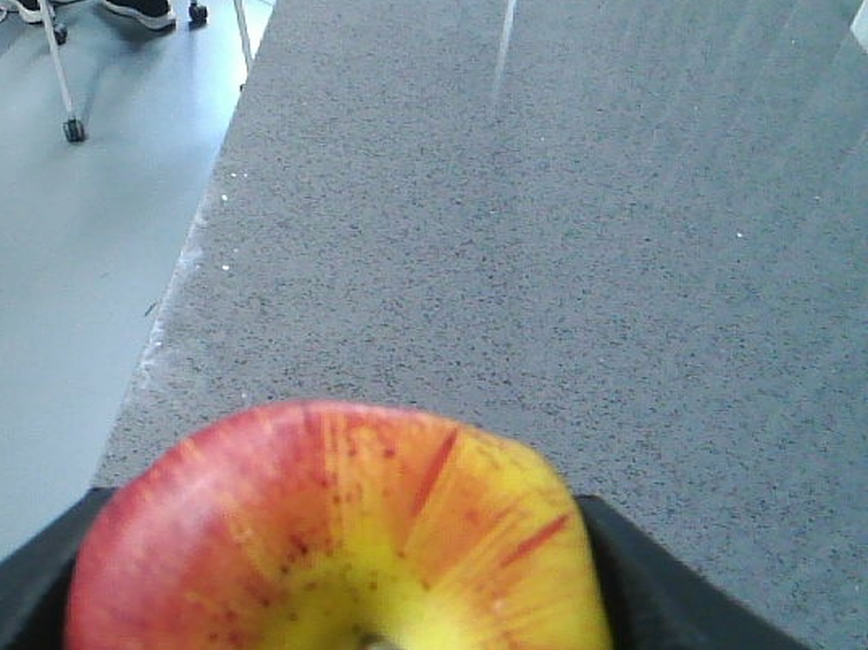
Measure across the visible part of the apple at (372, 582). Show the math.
Real size ~ 6.0 cm
Edges: (71, 582), (597, 582)
Size in the image = 597 - 71 = 526 px
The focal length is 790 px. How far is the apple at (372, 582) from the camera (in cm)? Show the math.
Distance = focal length * real size / size in the image = 790 * 6.0 / 526 = 9.0 cm
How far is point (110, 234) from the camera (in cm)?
193.3
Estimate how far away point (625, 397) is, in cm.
55.7
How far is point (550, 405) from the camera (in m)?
0.550
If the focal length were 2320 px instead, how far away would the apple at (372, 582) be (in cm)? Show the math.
Distance = focal length * real size / size in the image = 2320 * 6.0 / 526 = 26.5 cm
